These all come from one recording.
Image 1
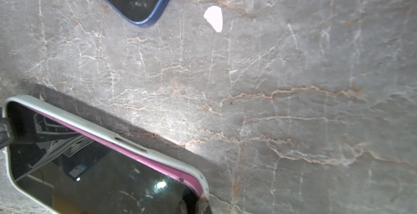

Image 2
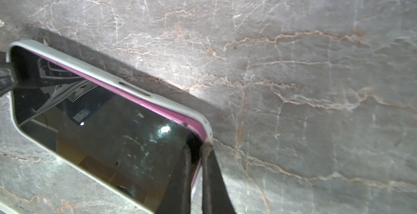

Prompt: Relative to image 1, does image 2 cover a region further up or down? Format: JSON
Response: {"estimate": "down"}

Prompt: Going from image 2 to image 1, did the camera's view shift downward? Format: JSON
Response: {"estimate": "no"}

